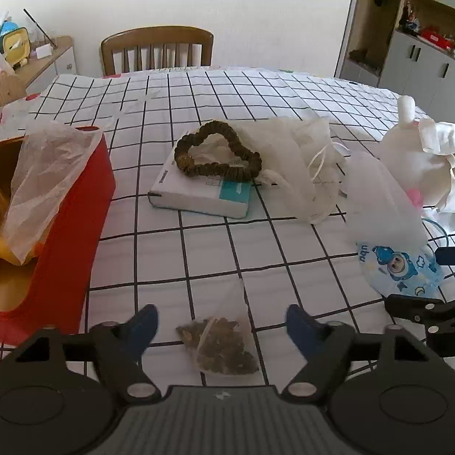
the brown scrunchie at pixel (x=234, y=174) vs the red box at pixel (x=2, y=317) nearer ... the red box
